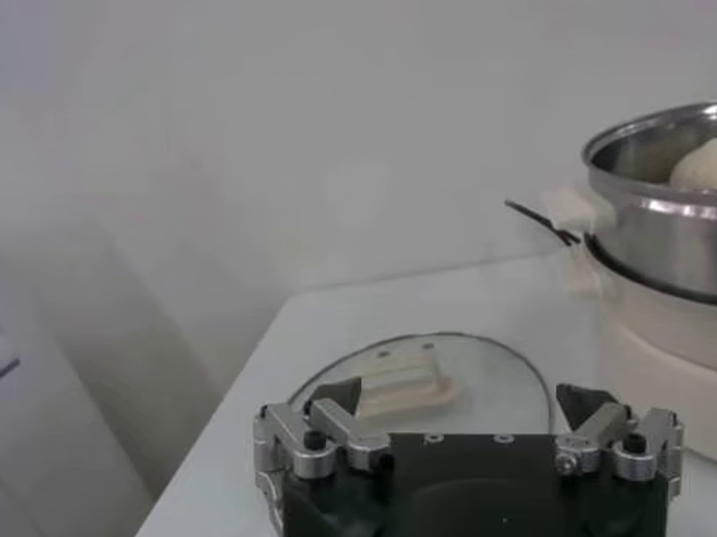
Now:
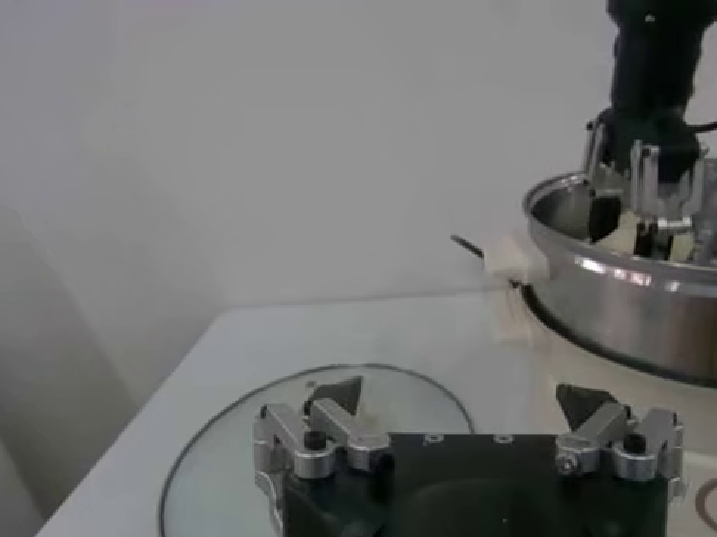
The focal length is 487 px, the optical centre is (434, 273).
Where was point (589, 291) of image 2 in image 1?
[658, 232]
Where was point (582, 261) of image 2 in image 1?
[648, 204]
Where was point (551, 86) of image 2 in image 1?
[596, 40]
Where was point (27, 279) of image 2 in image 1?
[116, 280]
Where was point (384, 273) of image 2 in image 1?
[441, 246]
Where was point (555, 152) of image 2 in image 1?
[605, 108]
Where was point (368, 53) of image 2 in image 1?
[409, 30]
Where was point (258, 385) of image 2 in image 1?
[335, 360]
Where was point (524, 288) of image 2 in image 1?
[589, 240]
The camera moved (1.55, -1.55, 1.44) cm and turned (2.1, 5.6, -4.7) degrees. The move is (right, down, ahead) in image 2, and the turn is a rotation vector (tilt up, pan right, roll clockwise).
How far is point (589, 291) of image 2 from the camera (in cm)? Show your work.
Same point in image 1: (658, 232)
Lens distortion: small
Corrected for the turn = (658, 232) rotated by (-2.1, -5.6, 4.7) degrees = (604, 267)
Shift in y = 267 - 291 = -24 px
Pixels from centre = 267 - 273 = -6 px
Depth = (focal length * move down - pixels from centre * move ahead) / shift = (487 * (-1.55) - (-6) * 1.44) / (-24) = (-754.85 - (-8.64)) / (-24) = -746.21 / (-24) = 31.1 cm
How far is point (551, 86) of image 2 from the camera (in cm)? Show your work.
Same point in image 1: (596, 40)
Lens distortion: small
Corrected for the turn = (596, 40) rotated by (-2.1, -5.6, 4.7) degrees = (559, 79)
Shift in x = 559 - 551 = 8 px, too small to triangulate
Estimated depth ~ 60.8 cm
